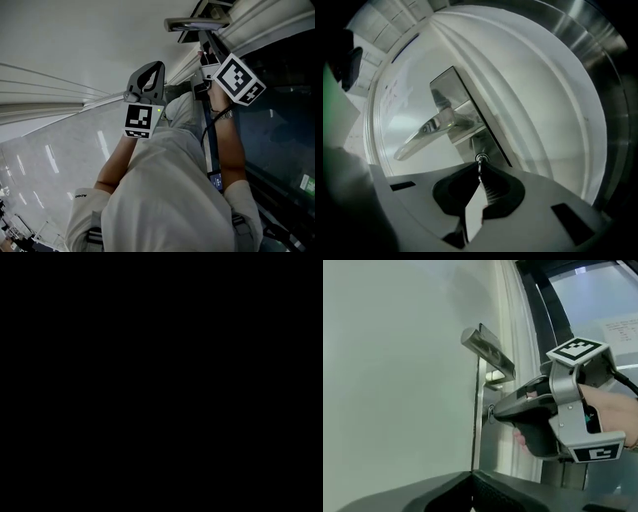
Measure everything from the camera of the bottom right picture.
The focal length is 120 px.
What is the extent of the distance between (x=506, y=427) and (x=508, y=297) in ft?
1.398

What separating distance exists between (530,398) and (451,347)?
0.479ft

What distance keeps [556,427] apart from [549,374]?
0.075 m

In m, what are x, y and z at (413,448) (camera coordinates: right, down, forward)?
(-0.079, 0.072, 0.124)

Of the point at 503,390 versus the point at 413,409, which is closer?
the point at 413,409

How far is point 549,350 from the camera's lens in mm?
575

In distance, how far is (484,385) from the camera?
0.780 ft

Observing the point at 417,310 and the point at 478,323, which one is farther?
the point at 478,323

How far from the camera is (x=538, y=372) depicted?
0.382m

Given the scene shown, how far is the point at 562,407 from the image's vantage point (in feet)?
0.389

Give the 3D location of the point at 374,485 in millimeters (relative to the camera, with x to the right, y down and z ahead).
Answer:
(-109, 98, 77)

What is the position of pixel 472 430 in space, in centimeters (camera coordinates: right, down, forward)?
(-1.4, 7.6, 20.3)

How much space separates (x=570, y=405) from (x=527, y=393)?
0.062 m

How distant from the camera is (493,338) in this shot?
0.306 m

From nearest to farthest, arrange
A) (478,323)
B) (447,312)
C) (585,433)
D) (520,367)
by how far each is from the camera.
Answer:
(585,433) → (447,312) → (478,323) → (520,367)

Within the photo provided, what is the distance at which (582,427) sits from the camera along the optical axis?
9.4 centimetres

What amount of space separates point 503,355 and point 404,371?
5.42 inches

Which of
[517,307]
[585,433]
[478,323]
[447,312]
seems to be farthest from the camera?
[517,307]

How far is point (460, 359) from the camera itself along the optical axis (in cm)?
21.5

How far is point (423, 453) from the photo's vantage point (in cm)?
13.1

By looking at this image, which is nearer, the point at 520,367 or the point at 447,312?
the point at 447,312

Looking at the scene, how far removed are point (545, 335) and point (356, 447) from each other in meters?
0.764

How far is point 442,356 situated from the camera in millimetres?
187
